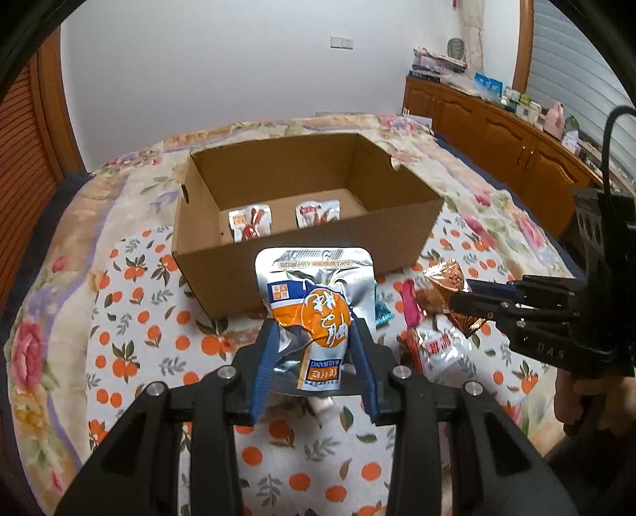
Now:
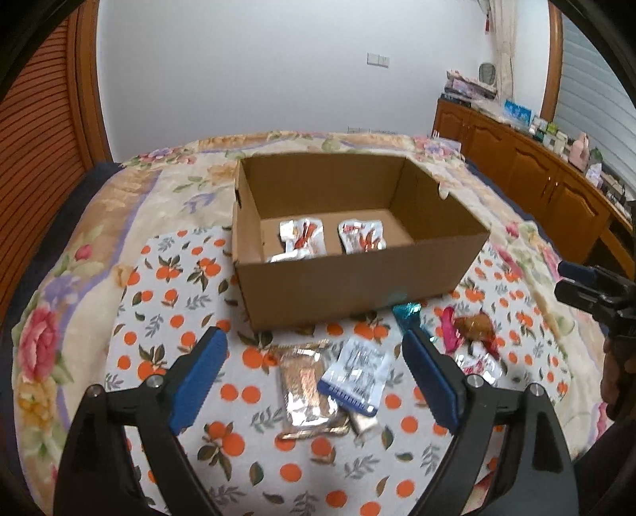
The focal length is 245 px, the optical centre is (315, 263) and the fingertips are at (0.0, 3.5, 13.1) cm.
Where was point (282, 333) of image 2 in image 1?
[237, 318]
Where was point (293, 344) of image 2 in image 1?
[247, 328]
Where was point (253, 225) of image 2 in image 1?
[207, 217]
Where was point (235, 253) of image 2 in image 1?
[175, 245]
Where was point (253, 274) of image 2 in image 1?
[191, 263]
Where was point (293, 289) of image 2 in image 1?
[234, 273]
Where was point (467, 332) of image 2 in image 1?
[429, 306]
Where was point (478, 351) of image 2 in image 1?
[443, 325]
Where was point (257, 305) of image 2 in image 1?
[204, 293]
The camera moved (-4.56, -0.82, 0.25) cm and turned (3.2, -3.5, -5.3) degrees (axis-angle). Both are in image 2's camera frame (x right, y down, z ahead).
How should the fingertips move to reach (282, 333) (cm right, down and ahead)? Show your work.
In image 1: (237, 318)
Lens distortion: too large to triangulate
Depth ≈ 28.5 cm
Right of the camera ≈ -4.0 cm
Down from the camera ≈ 8.4 cm
From the fingertips = (right, down, depth) - fingertips = (-4.0, 8.4, 28.5) - (0.0, 3.5, 13.1) = (-4.0, 4.9, 15.4) cm
If I closed now, would that point be between the fingertips? no
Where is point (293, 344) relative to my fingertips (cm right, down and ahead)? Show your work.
In image 1: (247, 328)
Lens distortion: too large to triangulate
Depth ≈ 25.7 cm
Right of the camera ≈ -2.4 cm
Down from the camera ≈ 8.9 cm
From the fingertips = (right, down, depth) - fingertips = (-2.4, 8.9, 25.7) - (0.0, 3.5, 13.1) = (-2.4, 5.4, 12.6) cm
If I closed now, would that point be between the fingertips? no
